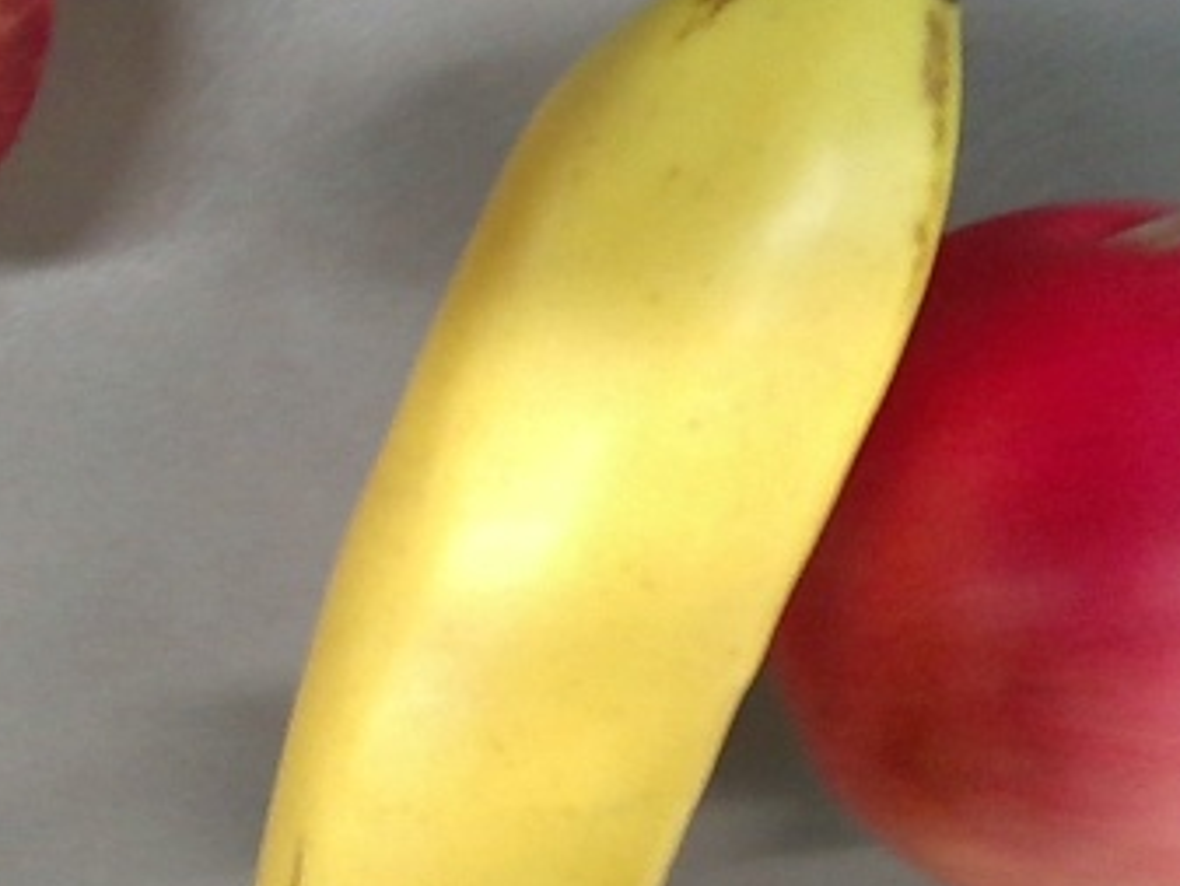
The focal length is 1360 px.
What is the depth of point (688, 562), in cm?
11.0
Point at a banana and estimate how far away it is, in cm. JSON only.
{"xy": [681, 306], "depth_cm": 10.5}
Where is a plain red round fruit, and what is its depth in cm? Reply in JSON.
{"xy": [1153, 639], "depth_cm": 11.7}
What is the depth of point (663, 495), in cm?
10.8
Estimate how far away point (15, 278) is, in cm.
18.1
